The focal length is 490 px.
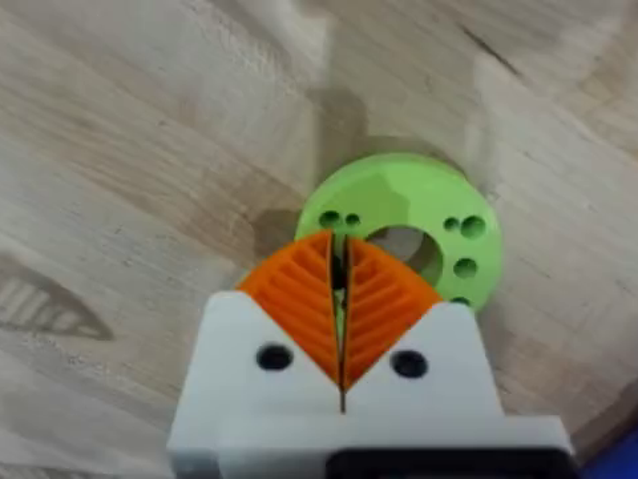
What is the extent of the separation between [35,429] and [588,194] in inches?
12.23

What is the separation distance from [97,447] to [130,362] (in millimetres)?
66

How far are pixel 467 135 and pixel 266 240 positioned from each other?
0.326 ft

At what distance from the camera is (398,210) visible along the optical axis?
0.654 feet

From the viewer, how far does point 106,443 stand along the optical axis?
0.278 metres

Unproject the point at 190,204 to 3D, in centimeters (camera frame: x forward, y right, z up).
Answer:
(21.8, -5.7, 1.6)

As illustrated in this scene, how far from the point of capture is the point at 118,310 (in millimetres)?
241

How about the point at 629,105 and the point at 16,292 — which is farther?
the point at 16,292

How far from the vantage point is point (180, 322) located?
0.243 m

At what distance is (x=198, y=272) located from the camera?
231mm

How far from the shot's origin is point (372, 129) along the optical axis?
0.666ft

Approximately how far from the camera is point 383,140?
20.5cm

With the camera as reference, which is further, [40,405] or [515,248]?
[40,405]

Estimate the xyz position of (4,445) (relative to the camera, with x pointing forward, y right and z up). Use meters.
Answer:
(0.282, -0.178, -0.117)

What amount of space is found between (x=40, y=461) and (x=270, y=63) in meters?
0.261

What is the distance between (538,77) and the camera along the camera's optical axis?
0.193 m

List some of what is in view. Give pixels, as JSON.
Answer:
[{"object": "lime-green ring", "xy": [432, 200]}]

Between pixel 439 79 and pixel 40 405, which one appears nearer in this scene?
pixel 439 79
